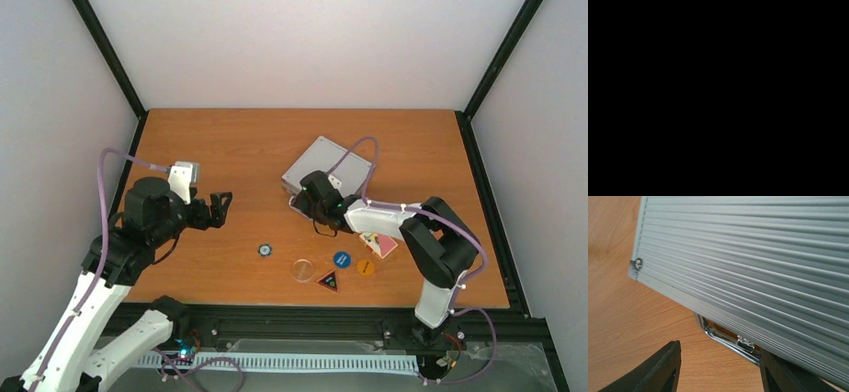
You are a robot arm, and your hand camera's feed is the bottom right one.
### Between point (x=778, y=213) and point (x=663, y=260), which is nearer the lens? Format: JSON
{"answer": "point (x=778, y=213)"}

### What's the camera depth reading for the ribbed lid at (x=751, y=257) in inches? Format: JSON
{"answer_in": 2.9}

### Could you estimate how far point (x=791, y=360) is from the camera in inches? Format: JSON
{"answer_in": 2.5}

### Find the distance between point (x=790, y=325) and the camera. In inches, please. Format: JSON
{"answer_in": 2.5}

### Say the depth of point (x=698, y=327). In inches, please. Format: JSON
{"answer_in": 6.8}

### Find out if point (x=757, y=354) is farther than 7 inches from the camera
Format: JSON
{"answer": false}

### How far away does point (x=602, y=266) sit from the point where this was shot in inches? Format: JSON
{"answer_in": 13.2}

